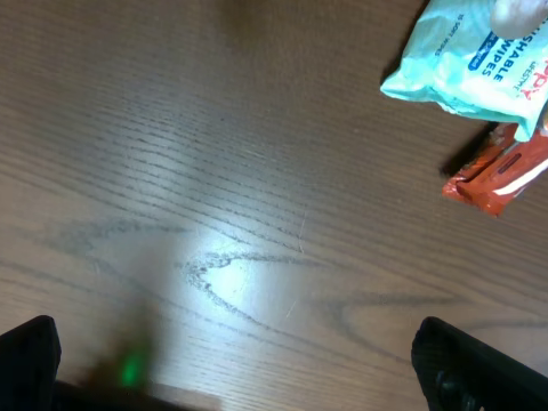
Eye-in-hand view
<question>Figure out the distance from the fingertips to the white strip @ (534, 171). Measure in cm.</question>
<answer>about 22.0 cm</answer>
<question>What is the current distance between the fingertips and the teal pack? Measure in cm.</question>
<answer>about 18.5 cm</answer>
